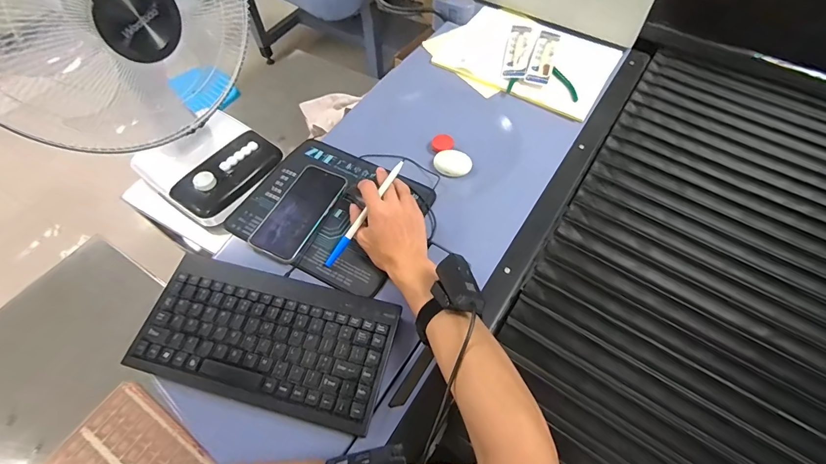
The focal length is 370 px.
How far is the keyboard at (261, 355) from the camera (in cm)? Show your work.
Edge pixels: (154, 306), (383, 372)
Actual size across the line of sight: about 28.8 cm
Size in the image = sqrt((383 - 154)^2 + (372 - 306)^2) = 238 px
Distance from the camera = focal length * actual size / size in the image = 370 * 28.8 / 238 = 44.8 cm
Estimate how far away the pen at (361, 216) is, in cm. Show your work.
Edge pixels: (402, 160), (327, 266)
Actual size across the line of sight: about 17.6 cm
Size in the image = sqrt((402 - 327)^2 + (266 - 160)^2) = 130 px
Distance from the camera = focal length * actual size / size in the image = 370 * 17.6 / 130 = 50.1 cm
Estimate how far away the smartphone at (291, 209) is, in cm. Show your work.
Edge pixels: (327, 170), (267, 254)
Actual size across the line of sight: about 15.2 cm
Size in the image = sqrt((327 - 267)^2 + (254 - 170)^2) = 103 px
Distance from the camera = focal length * actual size / size in the image = 370 * 15.2 / 103 = 54.6 cm
